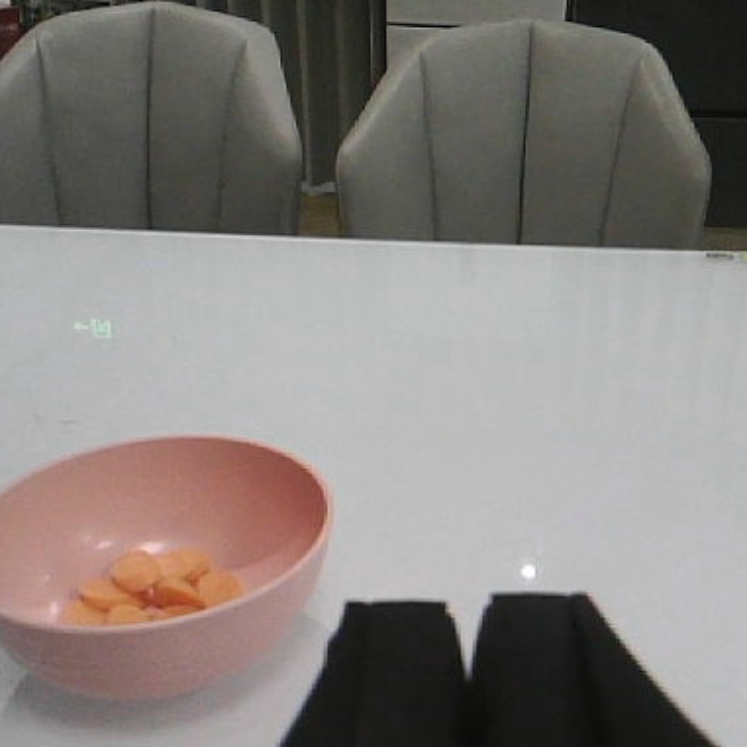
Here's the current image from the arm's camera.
Compute the distance along the gripper's forward axis from the finger tips to the bowl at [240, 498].
28.2 cm
I need to center on the bowl. Shift left or right?
Left
